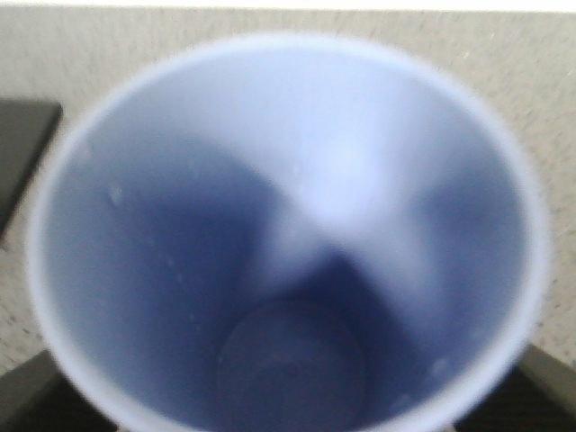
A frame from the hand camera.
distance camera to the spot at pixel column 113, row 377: 2.5 in.
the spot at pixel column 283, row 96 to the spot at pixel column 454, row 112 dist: 1.5 in.
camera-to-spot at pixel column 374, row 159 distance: 4.2 in.
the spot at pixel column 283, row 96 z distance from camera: 4.1 in.
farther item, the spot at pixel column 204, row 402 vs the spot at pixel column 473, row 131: The spot at pixel column 204, row 402.
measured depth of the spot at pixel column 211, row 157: 4.2 in.
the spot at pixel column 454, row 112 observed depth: 3.4 in.
